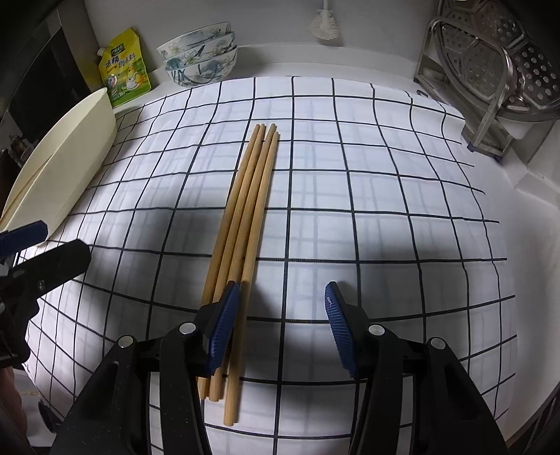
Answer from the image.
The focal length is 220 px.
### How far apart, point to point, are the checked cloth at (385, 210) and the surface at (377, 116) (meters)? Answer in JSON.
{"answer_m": 0.131}

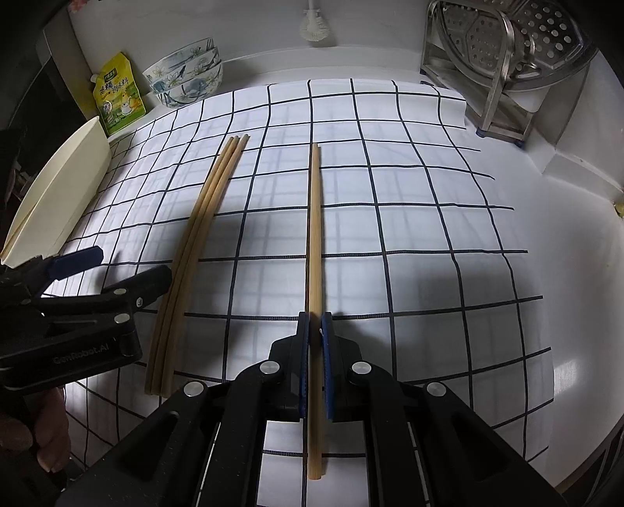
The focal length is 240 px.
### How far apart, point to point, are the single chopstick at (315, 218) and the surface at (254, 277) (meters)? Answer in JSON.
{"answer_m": 0.055}

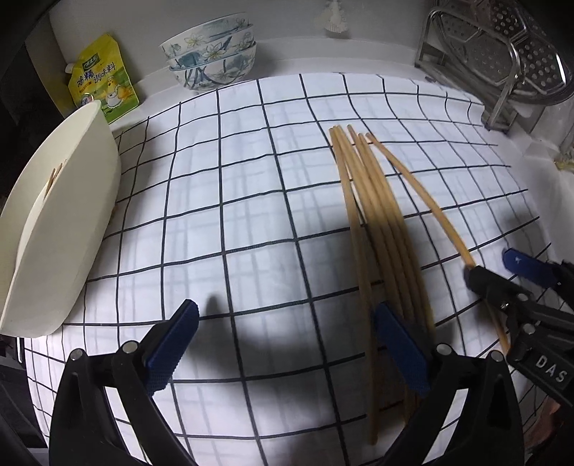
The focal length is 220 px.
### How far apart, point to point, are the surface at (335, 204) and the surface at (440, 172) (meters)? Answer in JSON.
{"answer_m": 0.112}

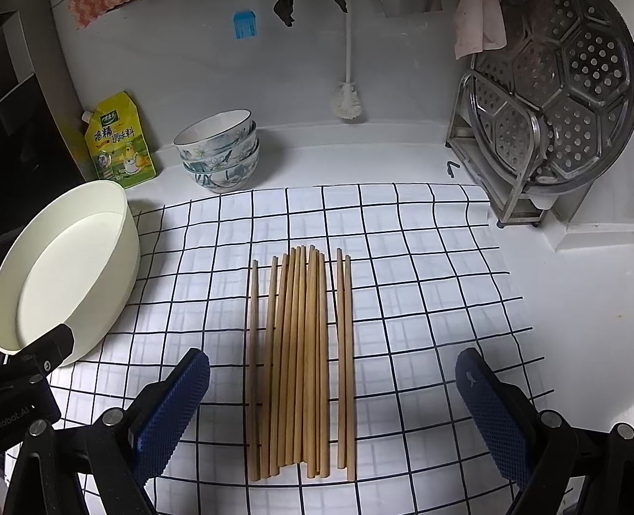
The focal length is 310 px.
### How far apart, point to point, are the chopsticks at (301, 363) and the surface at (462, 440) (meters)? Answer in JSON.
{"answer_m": 0.167}

